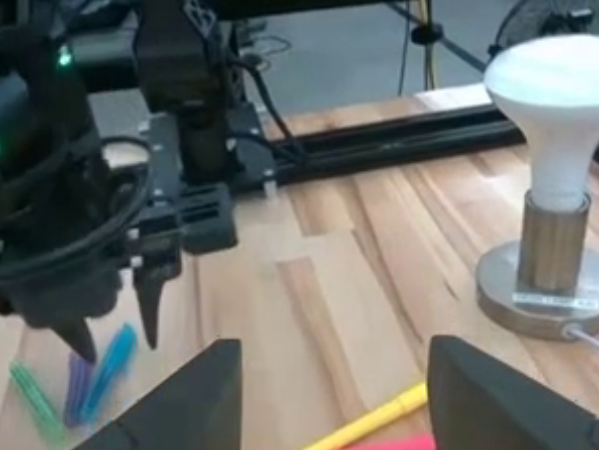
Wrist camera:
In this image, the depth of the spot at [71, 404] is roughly 41.5 cm.
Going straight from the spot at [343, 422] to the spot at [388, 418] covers 2.7 cm.
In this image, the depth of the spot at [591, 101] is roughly 35.2 cm.
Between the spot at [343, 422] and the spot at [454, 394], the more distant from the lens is the spot at [343, 422].
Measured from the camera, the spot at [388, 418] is 37.6 cm away.
